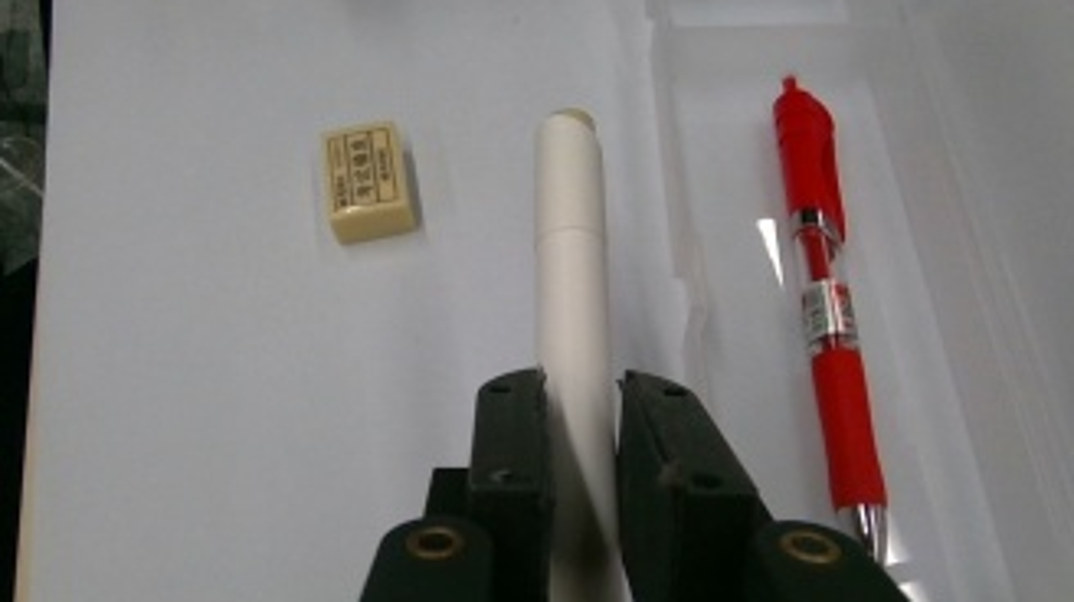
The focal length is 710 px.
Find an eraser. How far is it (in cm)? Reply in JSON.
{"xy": [365, 155], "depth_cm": 20.4}
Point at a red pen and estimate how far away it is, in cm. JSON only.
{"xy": [803, 116], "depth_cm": 20.5}
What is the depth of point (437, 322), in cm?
19.5
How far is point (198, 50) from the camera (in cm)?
24.5
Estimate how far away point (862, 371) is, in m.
0.172
